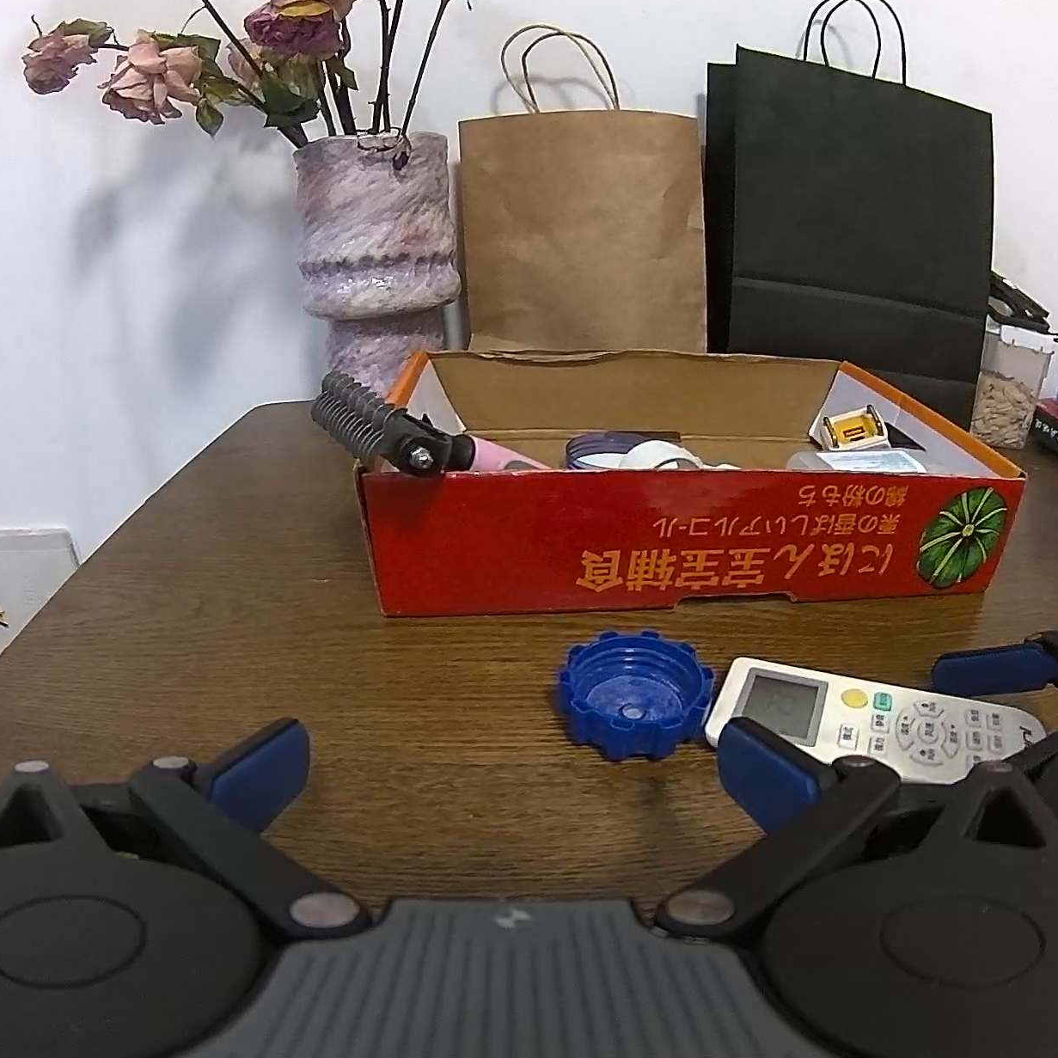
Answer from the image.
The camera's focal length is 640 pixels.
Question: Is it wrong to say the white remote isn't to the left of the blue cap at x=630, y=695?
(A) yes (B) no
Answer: (B)

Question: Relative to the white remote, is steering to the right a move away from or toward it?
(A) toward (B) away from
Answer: (A)

